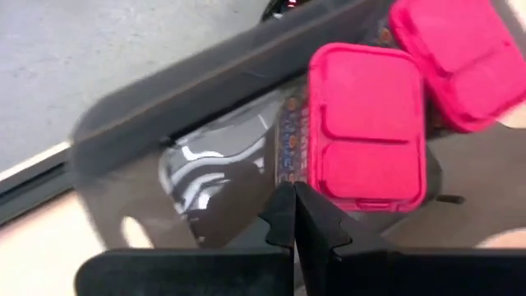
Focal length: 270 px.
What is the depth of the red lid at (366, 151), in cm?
10.4
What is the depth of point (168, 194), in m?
0.166
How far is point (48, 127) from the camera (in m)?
0.990
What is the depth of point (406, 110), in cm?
10.2
